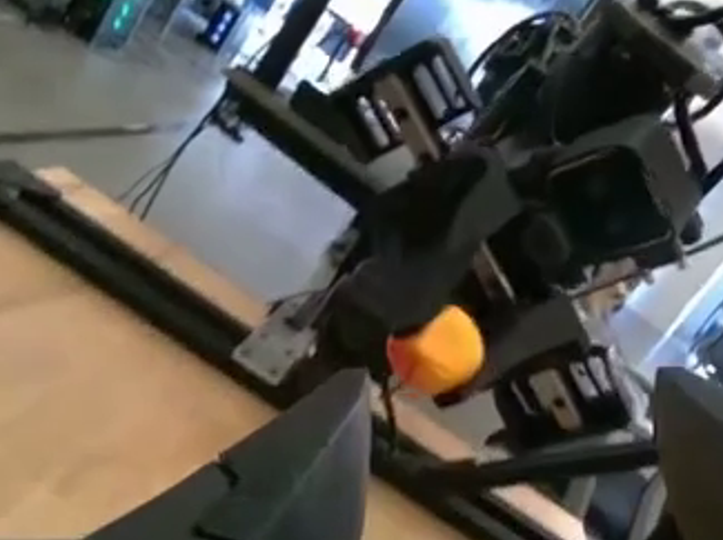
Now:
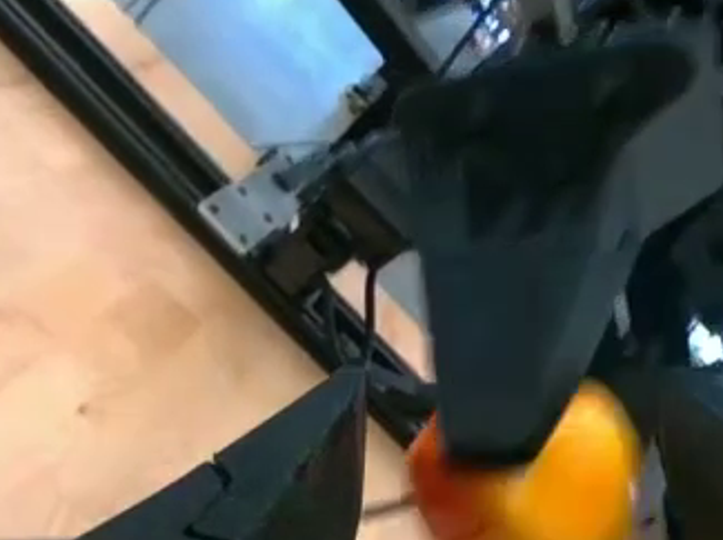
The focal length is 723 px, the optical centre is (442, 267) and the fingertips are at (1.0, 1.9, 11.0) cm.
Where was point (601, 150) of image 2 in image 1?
[452, 210]
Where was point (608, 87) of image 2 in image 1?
[455, 180]
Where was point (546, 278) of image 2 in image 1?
[426, 268]
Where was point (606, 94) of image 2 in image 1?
[454, 183]
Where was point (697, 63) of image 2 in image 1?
[487, 160]
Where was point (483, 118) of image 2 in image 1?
[406, 206]
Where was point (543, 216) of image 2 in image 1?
[430, 245]
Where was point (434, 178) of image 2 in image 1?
[390, 240]
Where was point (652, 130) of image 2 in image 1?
[472, 195]
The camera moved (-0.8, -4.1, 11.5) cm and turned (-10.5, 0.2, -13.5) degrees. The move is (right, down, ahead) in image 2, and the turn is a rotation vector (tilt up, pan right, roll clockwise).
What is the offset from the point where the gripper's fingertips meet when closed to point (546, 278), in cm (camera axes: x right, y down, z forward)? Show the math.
Same point in image 1: (426, 268)
Lens distortion: small
Without the rotation = (426, 268) rotated by (10.5, -0.2, 13.5) degrees = (439, 131)
Shift in y = 131 − 278 = -147 px
Pixels from centre = 131 − 267 = -136 px
Depth = (focal length × move down − pixels from centre × move ahead) / shift = (723 × (-4.1) − (-136) × 11.5) / (-147) = (-2964.3 − (-1564)) / (-147) = -1400.3 / (-147) = 9.5 cm
Right of the camera = (x − centre x) × depth / focal length = (546 − 442) × 9.5 / 723 = 1.4 cm
Down from the camera = (y − centre y) × depth / focal length = (278 − 267) × 9.5 / 723 = 0.1 cm
From the fingertips = (right, down, depth) − fingertips = (1.4, 0.1, 9.5) − (1.0, 1.9, 11.0) = (0.4, -1.8, -1.5) cm
Between the fingers? no
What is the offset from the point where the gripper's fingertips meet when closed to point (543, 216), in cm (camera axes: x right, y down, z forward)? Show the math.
Same point in image 1: (430, 245)
Lens distortion: small
Without the rotation = (430, 245) rotated by (10.5, -0.2, 13.5) degrees = (449, 109)
Shift in y = 109 − 216 = -107 px
Pixels from centre = 109 − 267 = -158 px
Depth = (focal length × move down − pixels from centre × move ahead) / shift = (723 × (-4.1) − (-158) × 11.5) / (-107) = (-2964.3 − (-1817)) / (-107) = -1147.3 / (-107) = 10.7 cm
Right of the camera = (x − centre x) × depth / focal length = (543 − 442) × 10.7 / 723 = 1.5 cm
Down from the camera = (y − centre y) × depth / focal length = (216 − 267) × 10.7 / 723 = -0.8 cm
From the fingertips = (right, down, depth) − fingertips = (1.5, -0.8, 10.7) − (1.0, 1.9, 11.0) = (0.5, -2.7, -0.3) cm
Between the fingers? no
